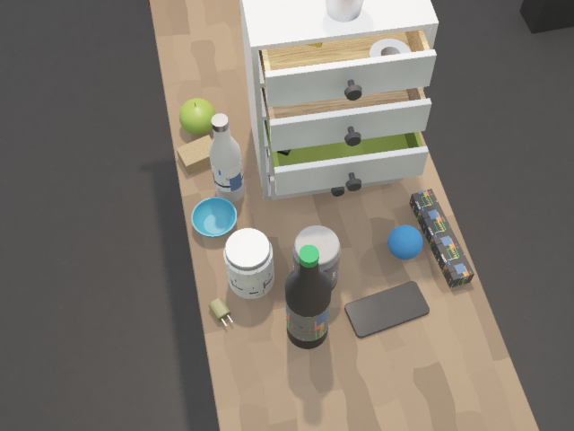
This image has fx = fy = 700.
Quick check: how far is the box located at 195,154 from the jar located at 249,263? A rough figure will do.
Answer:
0.3 m
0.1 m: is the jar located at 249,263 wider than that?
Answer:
nope
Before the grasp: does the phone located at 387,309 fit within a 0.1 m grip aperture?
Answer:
yep
